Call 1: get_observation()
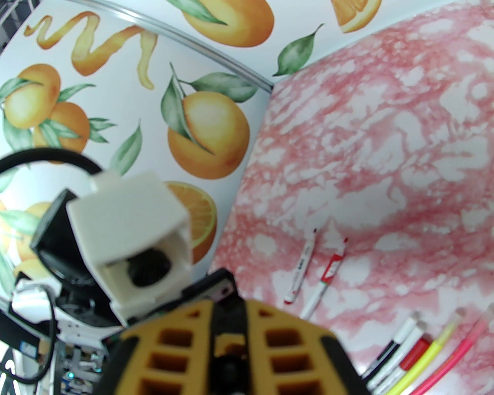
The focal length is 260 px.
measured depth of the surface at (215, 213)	793 mm.
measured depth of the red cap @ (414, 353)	160 mm.
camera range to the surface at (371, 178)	337 mm.
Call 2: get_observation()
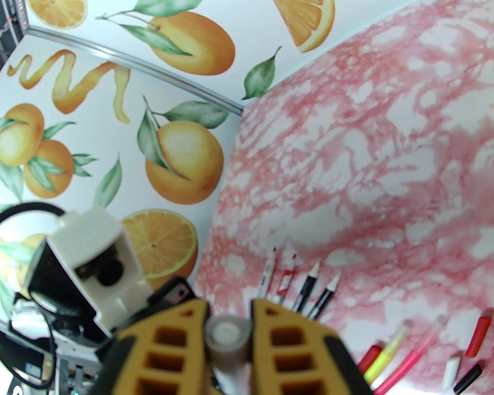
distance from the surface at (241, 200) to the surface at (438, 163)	470 mm.
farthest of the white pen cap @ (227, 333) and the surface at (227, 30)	The surface at (227, 30).
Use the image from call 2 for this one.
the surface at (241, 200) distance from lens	631 mm.
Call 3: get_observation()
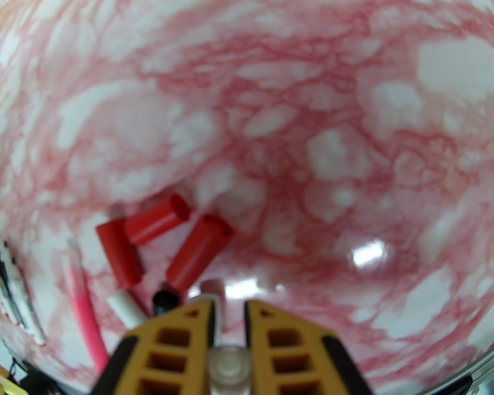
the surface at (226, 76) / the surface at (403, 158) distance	88 mm.
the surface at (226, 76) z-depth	109 mm.
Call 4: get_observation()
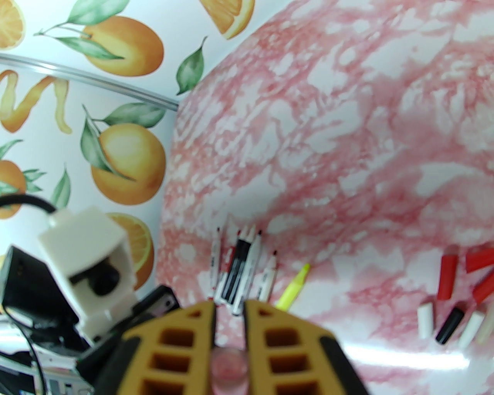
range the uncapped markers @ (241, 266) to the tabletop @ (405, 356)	265 mm.
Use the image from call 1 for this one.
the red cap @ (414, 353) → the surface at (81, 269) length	316 mm.
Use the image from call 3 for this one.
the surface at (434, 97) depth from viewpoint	84 mm.
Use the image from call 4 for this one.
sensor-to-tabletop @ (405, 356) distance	149 mm.
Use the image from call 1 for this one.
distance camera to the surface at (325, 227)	385 mm.
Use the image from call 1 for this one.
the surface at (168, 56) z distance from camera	717 mm.
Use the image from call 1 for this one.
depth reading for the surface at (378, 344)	216 mm.
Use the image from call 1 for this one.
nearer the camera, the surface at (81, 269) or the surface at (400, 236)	The surface at (81, 269).
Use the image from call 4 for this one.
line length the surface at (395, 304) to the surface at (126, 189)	782 mm.
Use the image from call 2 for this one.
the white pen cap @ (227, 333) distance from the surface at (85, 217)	96 mm.
